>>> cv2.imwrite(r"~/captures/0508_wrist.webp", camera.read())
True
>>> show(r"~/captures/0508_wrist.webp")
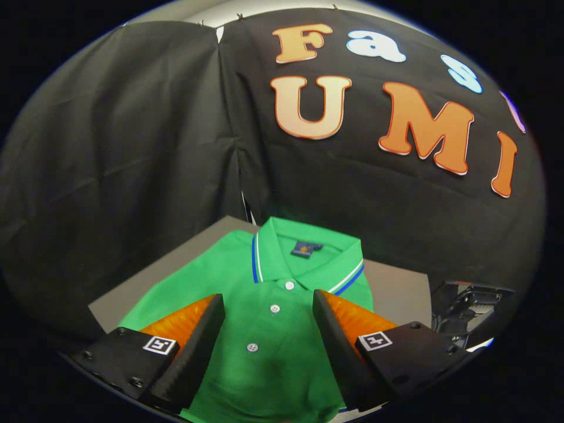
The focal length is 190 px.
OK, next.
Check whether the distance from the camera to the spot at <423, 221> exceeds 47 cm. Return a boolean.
True
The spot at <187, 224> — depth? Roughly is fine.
82 cm.
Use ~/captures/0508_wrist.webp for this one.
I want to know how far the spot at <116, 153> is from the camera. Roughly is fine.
44 cm.
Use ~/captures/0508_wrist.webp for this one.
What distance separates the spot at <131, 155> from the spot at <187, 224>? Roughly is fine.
46 cm.
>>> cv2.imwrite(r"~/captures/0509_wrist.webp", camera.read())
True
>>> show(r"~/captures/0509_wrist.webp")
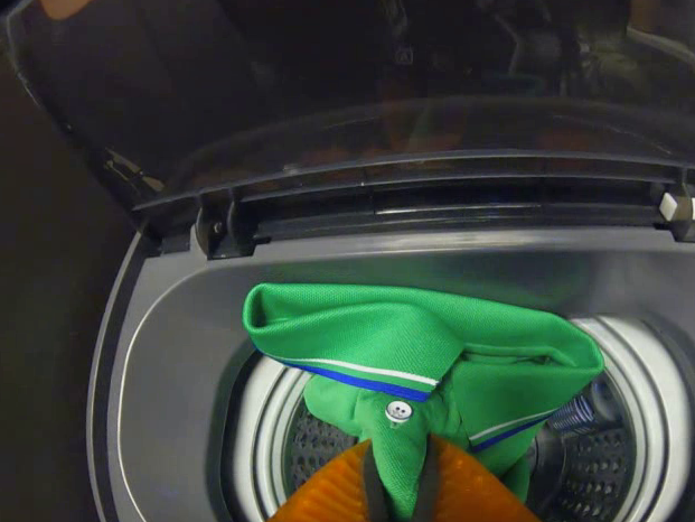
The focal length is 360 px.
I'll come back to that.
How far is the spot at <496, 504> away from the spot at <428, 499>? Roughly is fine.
2 cm.
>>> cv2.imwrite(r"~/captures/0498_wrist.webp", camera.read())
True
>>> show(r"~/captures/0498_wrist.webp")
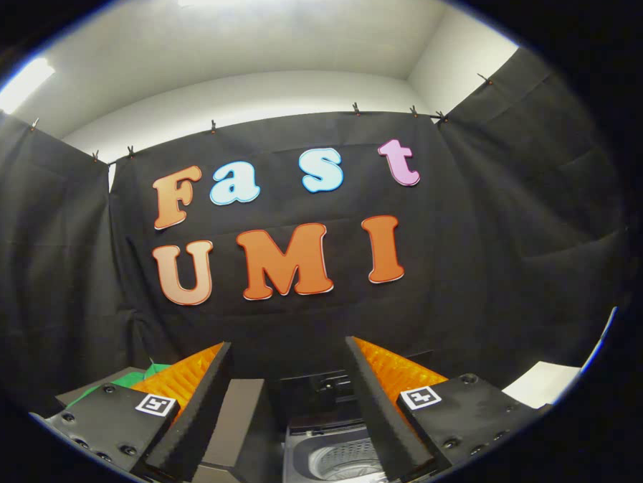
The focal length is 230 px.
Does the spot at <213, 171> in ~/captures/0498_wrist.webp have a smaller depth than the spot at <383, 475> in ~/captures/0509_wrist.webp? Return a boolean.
False
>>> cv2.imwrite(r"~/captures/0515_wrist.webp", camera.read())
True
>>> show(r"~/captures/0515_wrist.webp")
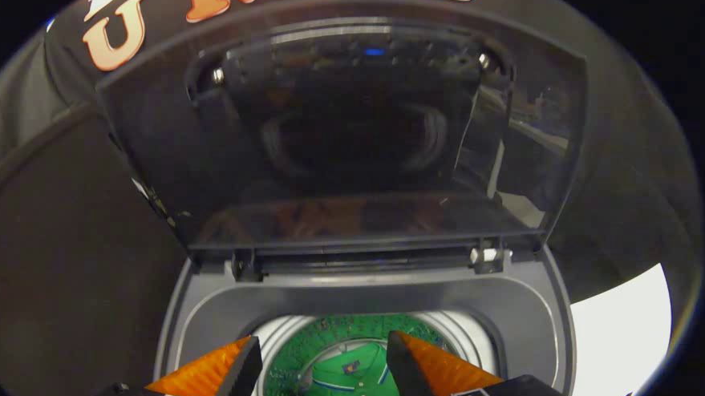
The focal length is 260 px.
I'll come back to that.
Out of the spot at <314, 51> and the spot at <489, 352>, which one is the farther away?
The spot at <489, 352>.
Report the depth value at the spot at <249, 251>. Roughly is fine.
28 cm.
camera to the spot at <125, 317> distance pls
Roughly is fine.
18 cm.
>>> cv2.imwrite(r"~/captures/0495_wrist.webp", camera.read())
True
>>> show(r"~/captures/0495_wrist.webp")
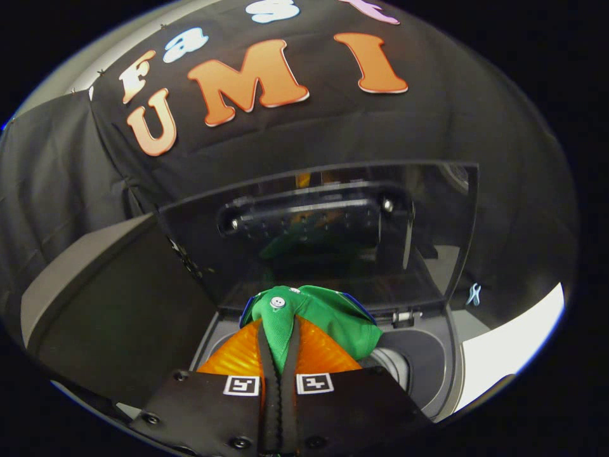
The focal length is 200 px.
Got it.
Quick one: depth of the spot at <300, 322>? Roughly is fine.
13 cm.
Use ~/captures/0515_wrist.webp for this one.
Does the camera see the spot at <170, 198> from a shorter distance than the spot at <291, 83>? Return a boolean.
False
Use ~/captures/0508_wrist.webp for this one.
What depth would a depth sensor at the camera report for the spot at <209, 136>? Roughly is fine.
78 cm.
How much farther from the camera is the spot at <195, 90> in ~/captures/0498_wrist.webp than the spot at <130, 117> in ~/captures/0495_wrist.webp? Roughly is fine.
67 cm.
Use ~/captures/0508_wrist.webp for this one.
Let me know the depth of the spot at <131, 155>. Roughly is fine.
50 cm.
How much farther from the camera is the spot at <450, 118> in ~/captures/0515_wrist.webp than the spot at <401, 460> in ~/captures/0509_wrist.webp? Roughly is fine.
9 cm.
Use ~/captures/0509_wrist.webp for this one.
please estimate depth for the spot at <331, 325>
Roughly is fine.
16 cm.
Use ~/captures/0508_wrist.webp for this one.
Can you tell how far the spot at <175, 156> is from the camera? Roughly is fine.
67 cm.
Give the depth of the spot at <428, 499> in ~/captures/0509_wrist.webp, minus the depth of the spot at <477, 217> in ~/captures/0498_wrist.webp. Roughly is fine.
-103 cm.
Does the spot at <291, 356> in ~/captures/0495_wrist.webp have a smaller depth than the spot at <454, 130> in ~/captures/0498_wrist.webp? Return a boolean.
True
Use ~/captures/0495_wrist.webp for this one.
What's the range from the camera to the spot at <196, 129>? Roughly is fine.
63 cm.
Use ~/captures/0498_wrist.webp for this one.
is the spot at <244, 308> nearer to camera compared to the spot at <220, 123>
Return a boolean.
True
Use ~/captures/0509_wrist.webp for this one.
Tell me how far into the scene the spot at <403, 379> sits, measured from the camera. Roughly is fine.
14 cm.
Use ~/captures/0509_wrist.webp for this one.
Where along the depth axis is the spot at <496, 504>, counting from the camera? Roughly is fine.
8 cm.
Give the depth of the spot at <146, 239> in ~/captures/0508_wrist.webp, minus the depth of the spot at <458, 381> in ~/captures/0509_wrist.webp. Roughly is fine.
51 cm.
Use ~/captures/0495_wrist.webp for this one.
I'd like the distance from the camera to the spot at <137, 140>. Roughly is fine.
67 cm.
